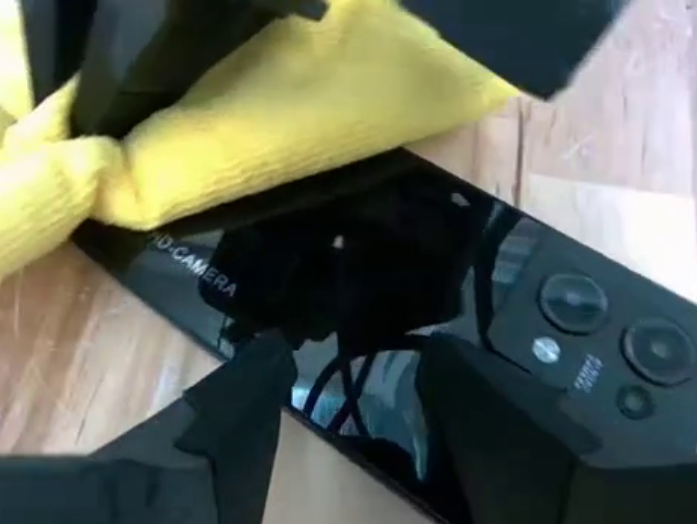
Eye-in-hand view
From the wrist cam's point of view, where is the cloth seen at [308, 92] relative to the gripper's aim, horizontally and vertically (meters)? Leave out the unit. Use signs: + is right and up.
(-0.013, +0.057)
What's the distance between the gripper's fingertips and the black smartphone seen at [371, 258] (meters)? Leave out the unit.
0.027
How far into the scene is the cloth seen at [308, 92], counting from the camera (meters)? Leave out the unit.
0.126
